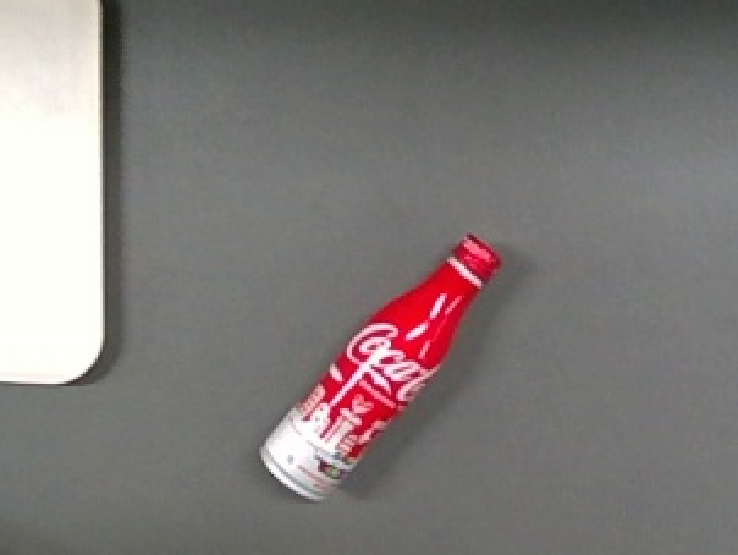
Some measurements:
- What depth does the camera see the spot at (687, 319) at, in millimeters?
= 580
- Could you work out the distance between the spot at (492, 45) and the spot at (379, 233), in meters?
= 0.135
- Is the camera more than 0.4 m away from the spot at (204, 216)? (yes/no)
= yes
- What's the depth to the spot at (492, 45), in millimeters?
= 594
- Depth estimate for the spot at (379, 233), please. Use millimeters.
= 607
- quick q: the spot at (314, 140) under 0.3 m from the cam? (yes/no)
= no
